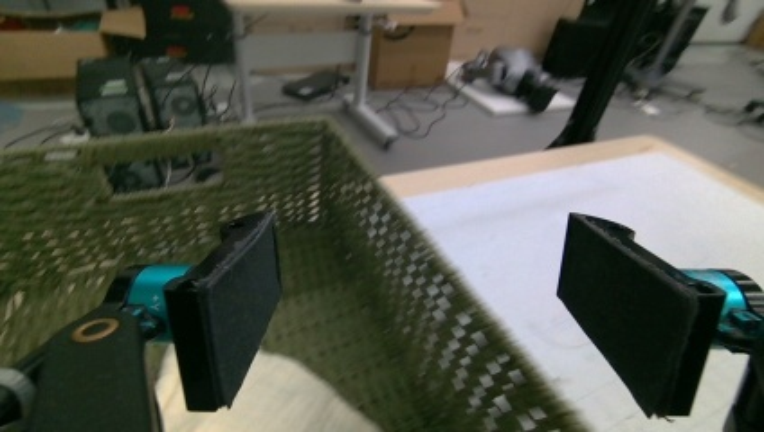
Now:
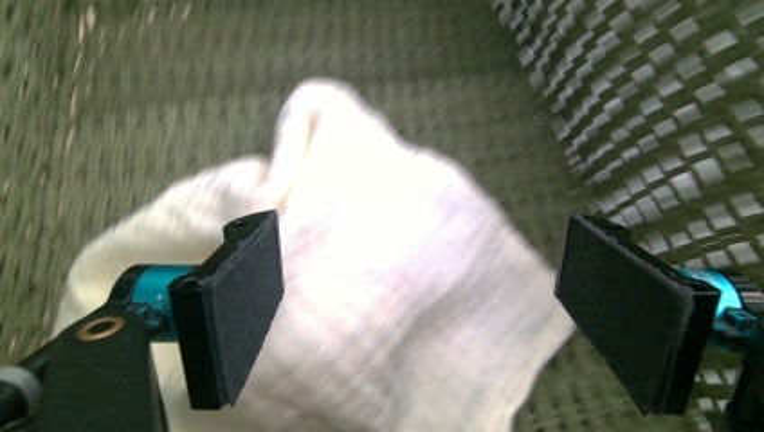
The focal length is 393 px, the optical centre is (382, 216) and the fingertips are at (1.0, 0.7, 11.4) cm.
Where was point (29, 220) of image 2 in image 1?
out of view
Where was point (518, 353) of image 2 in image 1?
out of view
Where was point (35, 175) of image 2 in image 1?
out of view
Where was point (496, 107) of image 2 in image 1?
[333, 309]
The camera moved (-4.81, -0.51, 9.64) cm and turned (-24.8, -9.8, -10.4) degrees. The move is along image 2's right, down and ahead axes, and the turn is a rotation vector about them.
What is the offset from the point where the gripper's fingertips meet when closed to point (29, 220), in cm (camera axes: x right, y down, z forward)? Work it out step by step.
Match in image 1: out of view, so can't triangulate
Depth by eye ≈ 16.0 cm
Right of the camera = (x - centre x) × depth / focal length = (29 - 382) × 16.0 / 393 = -14.4 cm
Down from the camera = (y - centre y) × depth / focal length = (220 - 216) × 16.0 / 393 = 0.2 cm
Offset = (right, down, depth) - fingertips = (-14.4, 0.2, 16.0) - (1.0, 0.7, 11.4) = (-15.4, -0.5, 4.6) cm
Would closing now pinch that exact spot? no
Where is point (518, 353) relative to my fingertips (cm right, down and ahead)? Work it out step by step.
Match in image 1: out of view, so can't triangulate
Depth by eye ≈ 16.2 cm
Right of the camera = (x - centre x) × depth / focal length = (518 - 382) × 16.2 / 393 = 5.6 cm
Down from the camera = (y - centre y) × depth / focal length = (353 - 216) × 16.2 / 393 = 5.6 cm
Offset = (right, down, depth) - fingertips = (5.6, 5.6, 16.2) - (1.0, 0.7, 11.4) = (4.6, 4.9, 4.8) cm
Would closing now pinch that exact spot? no
